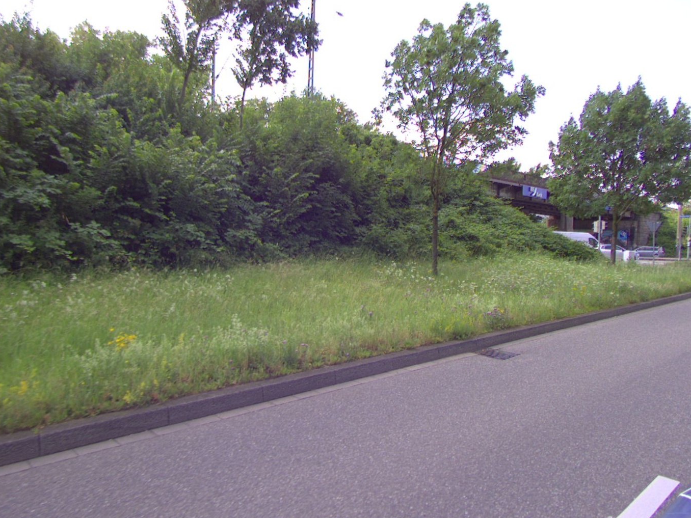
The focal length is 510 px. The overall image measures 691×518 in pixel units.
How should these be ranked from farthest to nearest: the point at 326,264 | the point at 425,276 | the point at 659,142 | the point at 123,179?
the point at 659,142 → the point at 425,276 → the point at 326,264 → the point at 123,179

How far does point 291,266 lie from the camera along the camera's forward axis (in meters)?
12.4

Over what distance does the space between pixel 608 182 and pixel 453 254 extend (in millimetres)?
14171

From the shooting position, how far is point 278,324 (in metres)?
7.38

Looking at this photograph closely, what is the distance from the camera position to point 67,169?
32.0ft

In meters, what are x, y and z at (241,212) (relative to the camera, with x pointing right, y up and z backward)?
(-2.70, 1.16, -12.83)

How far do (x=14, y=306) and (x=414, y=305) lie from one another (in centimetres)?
602

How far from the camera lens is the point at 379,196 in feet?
63.2

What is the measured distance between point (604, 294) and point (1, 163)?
526 inches

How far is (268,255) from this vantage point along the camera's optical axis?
42.9ft

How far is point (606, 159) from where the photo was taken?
23861 millimetres

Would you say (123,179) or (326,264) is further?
(326,264)

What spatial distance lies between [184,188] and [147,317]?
472 cm

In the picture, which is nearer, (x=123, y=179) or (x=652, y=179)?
(x=123, y=179)

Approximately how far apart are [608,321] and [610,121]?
1667cm

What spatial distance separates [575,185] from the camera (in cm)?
2410

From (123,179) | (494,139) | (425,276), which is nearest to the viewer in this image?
(123,179)

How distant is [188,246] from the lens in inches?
384

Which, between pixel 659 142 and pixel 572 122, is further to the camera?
pixel 572 122

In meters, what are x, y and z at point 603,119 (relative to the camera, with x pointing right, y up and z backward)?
(12.92, 6.81, -26.98)

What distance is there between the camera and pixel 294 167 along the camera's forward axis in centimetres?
1538

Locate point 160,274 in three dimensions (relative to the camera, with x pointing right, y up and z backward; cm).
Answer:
(-371, -31, -984)

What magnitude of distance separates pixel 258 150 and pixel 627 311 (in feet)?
33.2
